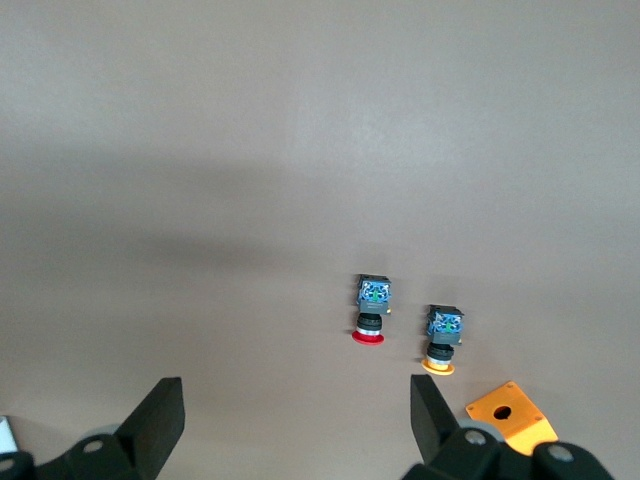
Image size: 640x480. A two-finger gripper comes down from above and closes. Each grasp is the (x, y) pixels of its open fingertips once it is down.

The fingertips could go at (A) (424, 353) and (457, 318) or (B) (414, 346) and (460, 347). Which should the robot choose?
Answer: B

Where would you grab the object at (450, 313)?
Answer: [[417, 333], [464, 338]]

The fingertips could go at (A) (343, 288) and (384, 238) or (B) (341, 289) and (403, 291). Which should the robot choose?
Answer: B

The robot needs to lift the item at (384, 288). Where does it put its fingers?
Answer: [[347, 291], [396, 293]]

